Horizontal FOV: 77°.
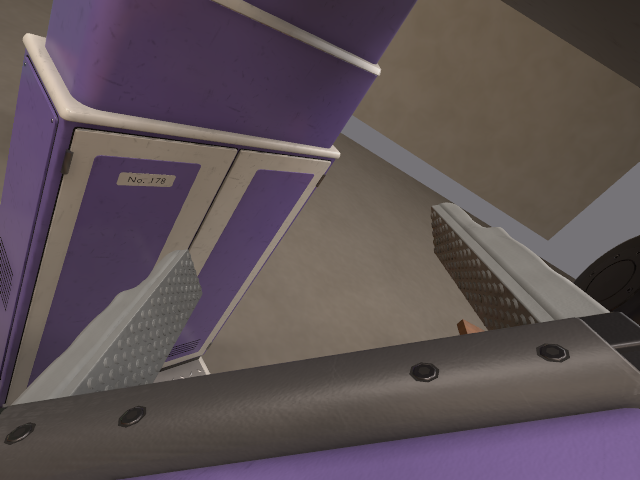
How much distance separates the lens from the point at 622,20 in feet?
1.059

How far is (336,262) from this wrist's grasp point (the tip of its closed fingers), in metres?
2.176

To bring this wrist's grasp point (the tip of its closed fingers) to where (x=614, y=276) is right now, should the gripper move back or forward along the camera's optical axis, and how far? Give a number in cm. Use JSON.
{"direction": "forward", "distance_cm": 13.0}

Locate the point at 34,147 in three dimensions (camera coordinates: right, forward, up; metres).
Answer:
(-0.362, 0.509, 0.117)

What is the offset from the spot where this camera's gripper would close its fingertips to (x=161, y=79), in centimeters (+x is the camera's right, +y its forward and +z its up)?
(-18.7, 29.8, 19.8)

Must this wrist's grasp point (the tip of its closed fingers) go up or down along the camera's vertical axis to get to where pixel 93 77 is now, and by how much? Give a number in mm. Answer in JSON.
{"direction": "up", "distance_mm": 184}

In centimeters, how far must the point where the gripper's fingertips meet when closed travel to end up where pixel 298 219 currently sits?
229.9

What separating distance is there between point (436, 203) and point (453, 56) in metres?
1.765

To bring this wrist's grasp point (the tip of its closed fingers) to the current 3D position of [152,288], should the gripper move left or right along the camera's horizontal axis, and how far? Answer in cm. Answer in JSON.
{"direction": "left", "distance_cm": 5.8}

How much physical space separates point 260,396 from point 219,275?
33.16 inches

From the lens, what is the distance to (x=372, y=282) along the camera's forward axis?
241.0 centimetres

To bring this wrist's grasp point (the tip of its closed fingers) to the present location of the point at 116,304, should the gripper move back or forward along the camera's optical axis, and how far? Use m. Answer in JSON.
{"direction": "back", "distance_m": 0.045}

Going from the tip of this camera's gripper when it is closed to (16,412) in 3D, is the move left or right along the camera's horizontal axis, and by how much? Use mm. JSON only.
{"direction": "left", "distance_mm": 54}

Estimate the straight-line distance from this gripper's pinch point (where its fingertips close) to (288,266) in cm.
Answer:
190.6

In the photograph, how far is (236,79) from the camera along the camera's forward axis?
545mm

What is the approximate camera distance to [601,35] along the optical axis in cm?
40.3

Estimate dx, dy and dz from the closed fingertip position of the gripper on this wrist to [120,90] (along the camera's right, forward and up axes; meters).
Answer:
(-0.227, 0.279, 0.178)

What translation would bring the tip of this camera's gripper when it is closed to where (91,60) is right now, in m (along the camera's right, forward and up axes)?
(-0.242, 0.246, 0.198)

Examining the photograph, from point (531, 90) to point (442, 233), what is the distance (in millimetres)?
5470

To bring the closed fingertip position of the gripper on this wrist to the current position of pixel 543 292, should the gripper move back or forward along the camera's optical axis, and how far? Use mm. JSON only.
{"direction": "back", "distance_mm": 87}
